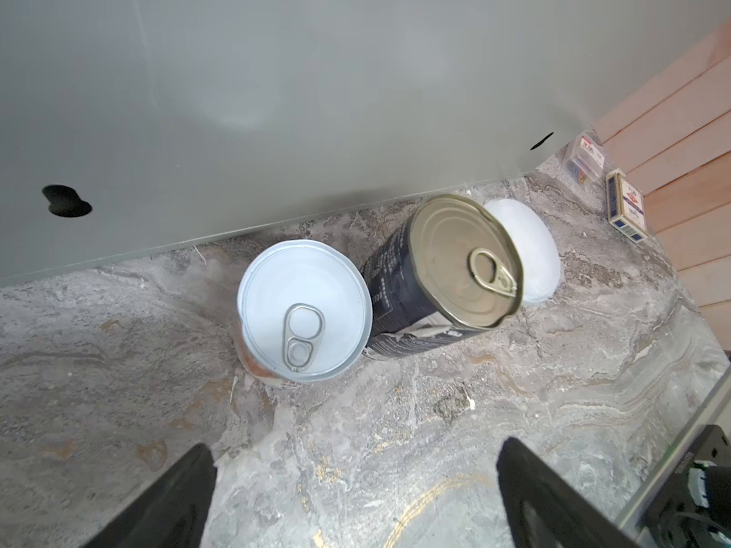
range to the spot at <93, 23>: 8 centimetres
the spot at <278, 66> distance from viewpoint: 12 centimetres
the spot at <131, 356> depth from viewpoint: 18 centimetres
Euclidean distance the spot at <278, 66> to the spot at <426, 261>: 10 centimetres
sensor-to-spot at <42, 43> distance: 8 centimetres
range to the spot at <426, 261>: 16 centimetres
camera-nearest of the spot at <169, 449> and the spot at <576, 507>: The spot at <576, 507>
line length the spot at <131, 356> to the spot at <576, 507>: 21 centimetres
